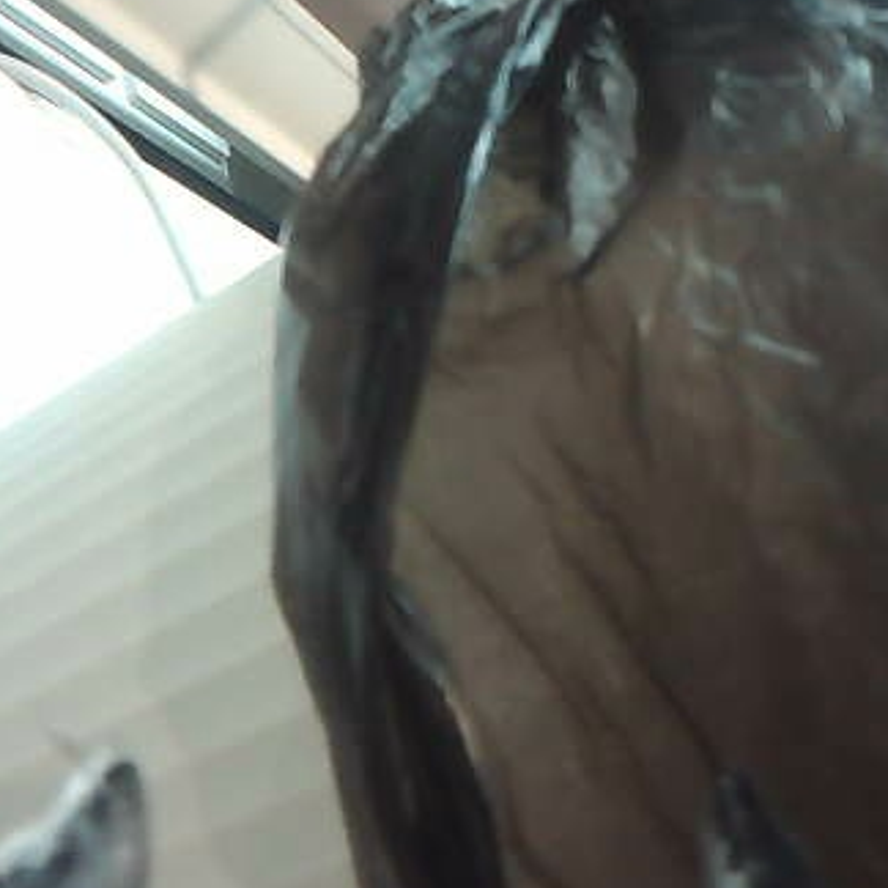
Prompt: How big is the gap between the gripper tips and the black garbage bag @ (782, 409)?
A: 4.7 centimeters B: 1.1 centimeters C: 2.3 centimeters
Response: A

